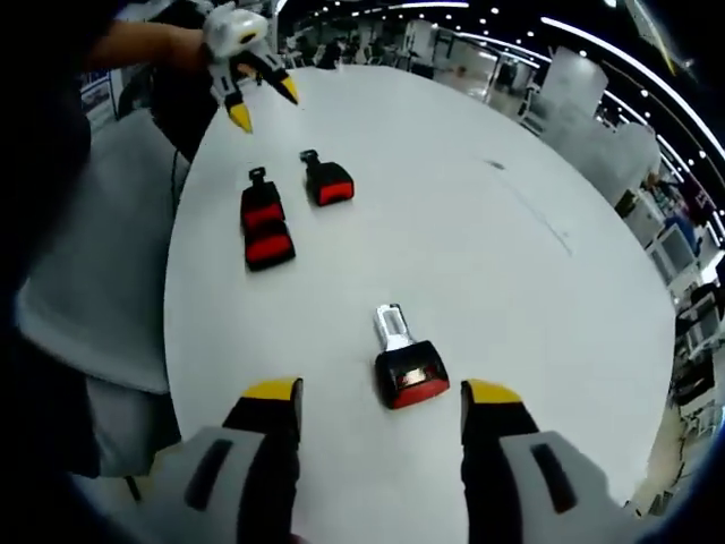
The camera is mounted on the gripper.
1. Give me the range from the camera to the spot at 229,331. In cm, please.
about 19.5 cm
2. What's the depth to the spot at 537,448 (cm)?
about 4.7 cm
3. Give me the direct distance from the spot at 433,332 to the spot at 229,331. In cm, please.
about 19.3 cm
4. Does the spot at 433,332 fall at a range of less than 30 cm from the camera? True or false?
true
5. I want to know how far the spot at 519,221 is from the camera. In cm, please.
about 32.7 cm
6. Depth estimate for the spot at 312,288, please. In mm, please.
about 229 mm
